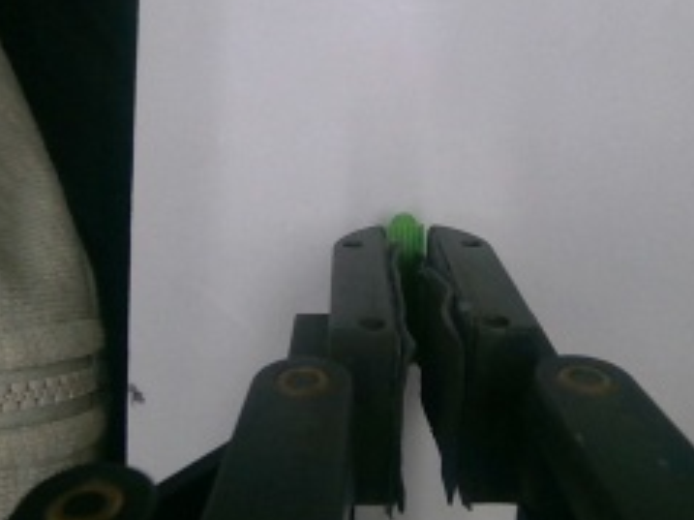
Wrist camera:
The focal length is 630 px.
Depth estimate for point 172,422, please.
A) 2.2 inches B) 4.6 inches
Answer:
B) 4.6 inches
Distance of point 225,228 from the lens?
A) 0.5 inches B) 4.6 inches C) 2.2 inches D) 1.1 inches
Answer:
B) 4.6 inches
Now find how far point 405,126 is from point 225,228.
A) 0.9 inches B) 0.5 inches C) 0.3 inches D) 1.5 inches
Answer:
D) 1.5 inches
Checking: how far is point 265,71 from my camera right now?
A) 9.4 inches B) 19.6 inches C) 4.5 inches
Answer:
C) 4.5 inches
Depth reading at point 297,114?
A) 8.4 inches B) 1.3 inches C) 4.5 inches D) 2.4 inches
Answer:
C) 4.5 inches
